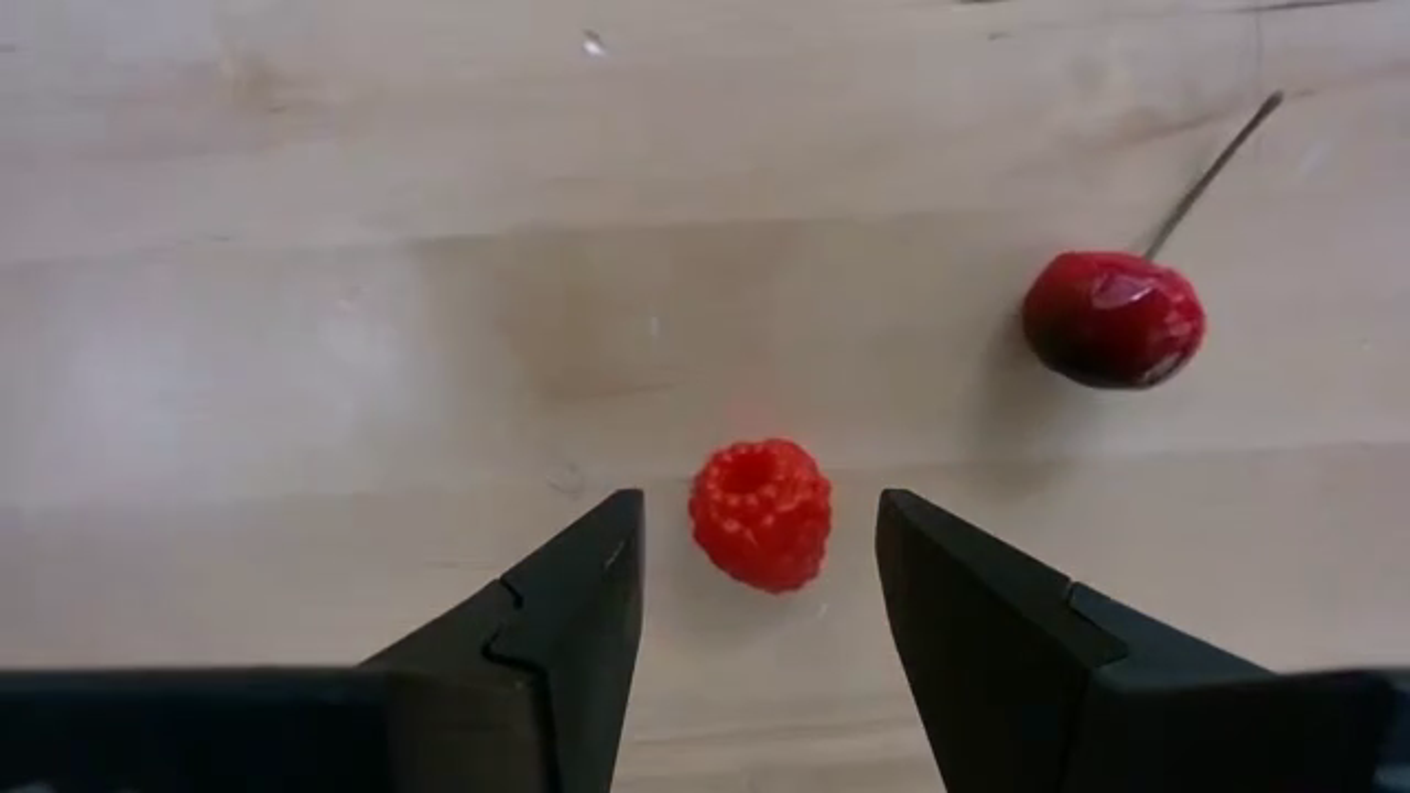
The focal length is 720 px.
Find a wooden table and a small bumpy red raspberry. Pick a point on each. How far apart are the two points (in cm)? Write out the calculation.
Wooden table: pixel (331, 331), depth ≈ 11.6 cm
Small bumpy red raspberry: pixel (758, 512), depth ≈ 10.8 cm
Difference across the image ≈ 7.5 cm
Depth difference = 11.6 - 10.8 = 0.8 cm
Distance = √(difference across the image² + depth difference²) = √(7.5² + 0.8²) = 7.5 cm
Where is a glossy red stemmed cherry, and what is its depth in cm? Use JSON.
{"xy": [1113, 316], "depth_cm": 10.4}
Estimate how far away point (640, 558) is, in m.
0.09
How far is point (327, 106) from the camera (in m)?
0.11
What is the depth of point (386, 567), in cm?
12.7
